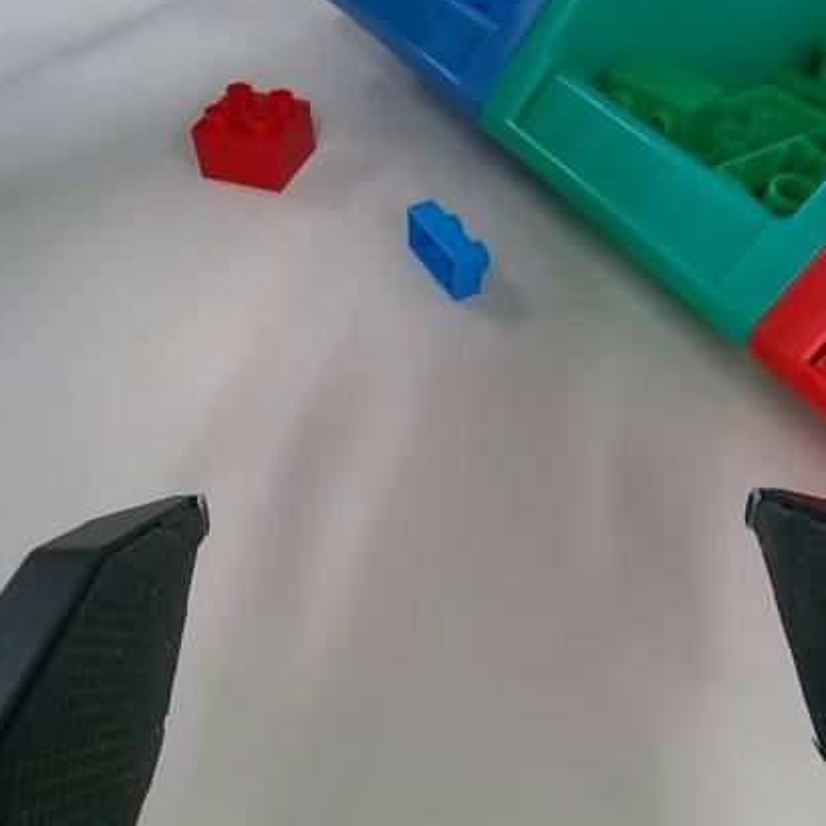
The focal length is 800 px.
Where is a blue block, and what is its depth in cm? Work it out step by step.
Pixel: (440, 242)
Edge pixels: (425, 266), (465, 232)
Apparent span = √((465 − 425)² + (266 − 232)²) = 52 px
Real span ≈ 1.6 cm
Distance = focal length × real span / apparent span = 800 × 1.6 / 52 = 24.6 cm
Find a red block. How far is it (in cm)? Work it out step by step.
Pixel: (250, 138)
Edge pixels: (195, 125), (314, 146)
Apparent span = √((314 − 195)² + (146 − 125)²) = 121 px
Real span ≈ 4.1 cm
Distance = focal length × real span / apparent span = 800 × 4.1 / 121 = 27.1 cm
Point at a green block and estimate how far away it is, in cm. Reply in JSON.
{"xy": [619, 174], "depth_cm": 22.0}
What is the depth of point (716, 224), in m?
0.20
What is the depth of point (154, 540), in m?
0.08
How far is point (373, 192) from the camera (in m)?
0.27
